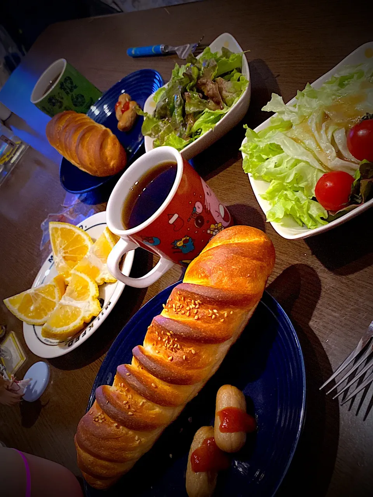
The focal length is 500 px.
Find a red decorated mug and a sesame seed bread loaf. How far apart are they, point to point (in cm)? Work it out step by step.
Red decorated mug: at (168, 220), depth ≈ 39.0 cm
Sesame seed bread loaf: at (176, 353), depth ≈ 36.0 cm
Offset in the image plane ≈ 9.8 cm
Depth offset = 39.0 − 36.0 = 3.0 cm
Distance = √(offset in the image plane² + depth offset²) = √(9.8² + 3.0²) = 10.2 cm
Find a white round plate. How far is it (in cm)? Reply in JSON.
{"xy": [105, 294], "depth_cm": 49.1}
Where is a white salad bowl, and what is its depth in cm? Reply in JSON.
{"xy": [226, 118], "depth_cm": 47.5}
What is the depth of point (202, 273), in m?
0.375
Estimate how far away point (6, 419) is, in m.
0.508
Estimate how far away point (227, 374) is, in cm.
38.6
